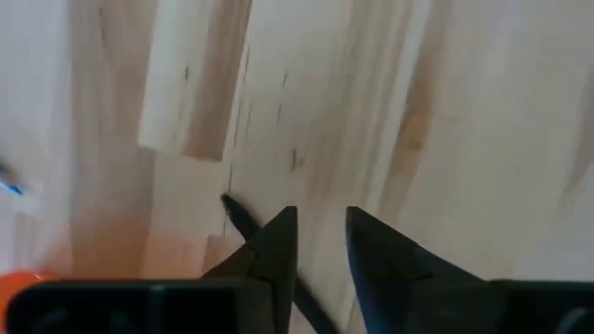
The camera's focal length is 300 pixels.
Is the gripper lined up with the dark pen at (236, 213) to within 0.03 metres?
No
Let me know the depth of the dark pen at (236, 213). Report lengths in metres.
0.169
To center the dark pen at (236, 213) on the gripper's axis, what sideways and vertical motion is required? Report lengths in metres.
0.046 to the left, then 0.026 down
